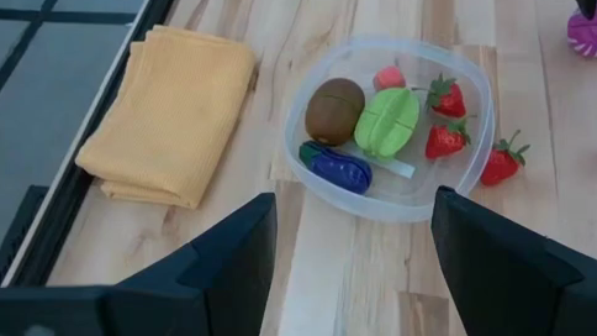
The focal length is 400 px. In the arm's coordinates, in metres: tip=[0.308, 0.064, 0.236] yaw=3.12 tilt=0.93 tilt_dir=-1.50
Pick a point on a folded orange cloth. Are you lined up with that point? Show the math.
Folded orange cloth: pixel (169, 115)
Where the gripper would land if lowered vertically: (369, 331)
Error right in the image ≈ -0.187 m
Error up in the image ≈ 0.197 m
Image right, in the arm's axes = (cos(yaw), sin(yaw)) = (cos(3.12), sin(3.12)) = (-1.000, 0.022)
Image up, in the arm's axes = (-sin(yaw), cos(yaw)) = (-0.022, -1.000)
Move = error right × image right + error up × image up = -0.187 × (-1.000, 0.022) + 0.197 × (-0.022, -1.000) = (0.183, -0.201) m
Target = tip + move = (0.308, 0.064) + (0.183, -0.201) = (0.491, -0.137) m
Distance to move = √(0.183² + (-0.201)²) = 0.272 m
Lined up (within 0.02 m)? 0.272 ≥ 0.02, so no
